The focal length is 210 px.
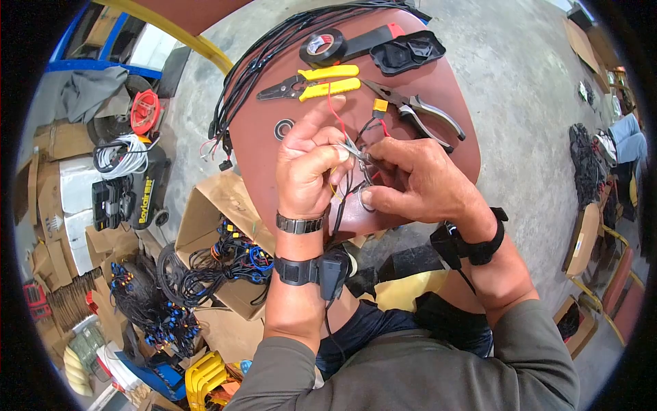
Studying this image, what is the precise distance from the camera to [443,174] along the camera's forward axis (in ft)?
0.62

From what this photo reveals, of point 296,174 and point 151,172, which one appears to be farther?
point 151,172

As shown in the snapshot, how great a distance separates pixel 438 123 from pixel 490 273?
0.23 meters

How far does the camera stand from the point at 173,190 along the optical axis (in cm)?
93.8

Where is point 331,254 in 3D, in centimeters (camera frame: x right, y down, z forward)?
(-0.3, 5.8, 26.5)

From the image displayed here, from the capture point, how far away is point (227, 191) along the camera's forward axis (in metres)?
0.58

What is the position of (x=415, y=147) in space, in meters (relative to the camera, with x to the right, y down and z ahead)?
(0.080, -0.060, 0.189)

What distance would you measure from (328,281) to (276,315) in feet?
0.35

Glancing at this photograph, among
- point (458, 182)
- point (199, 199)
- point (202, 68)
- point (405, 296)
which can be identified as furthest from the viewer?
point (202, 68)

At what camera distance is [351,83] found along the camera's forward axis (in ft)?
0.86

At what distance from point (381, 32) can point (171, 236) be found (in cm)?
144.6

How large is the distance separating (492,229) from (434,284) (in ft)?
1.15

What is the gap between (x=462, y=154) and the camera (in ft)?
0.84

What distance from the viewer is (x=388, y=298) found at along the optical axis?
529 millimetres

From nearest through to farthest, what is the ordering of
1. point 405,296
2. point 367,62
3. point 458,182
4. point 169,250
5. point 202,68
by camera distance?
point 458,182, point 367,62, point 405,296, point 202,68, point 169,250

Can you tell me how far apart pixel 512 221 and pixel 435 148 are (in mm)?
826

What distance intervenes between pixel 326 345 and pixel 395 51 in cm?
54.6

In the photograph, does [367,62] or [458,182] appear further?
[367,62]

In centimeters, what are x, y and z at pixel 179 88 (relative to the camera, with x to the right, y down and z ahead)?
(-84.7, -66.3, 77.6)

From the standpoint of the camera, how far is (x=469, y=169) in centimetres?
26.4

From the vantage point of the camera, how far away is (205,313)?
947mm

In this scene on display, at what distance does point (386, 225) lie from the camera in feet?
1.02

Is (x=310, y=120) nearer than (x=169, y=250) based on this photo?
Yes
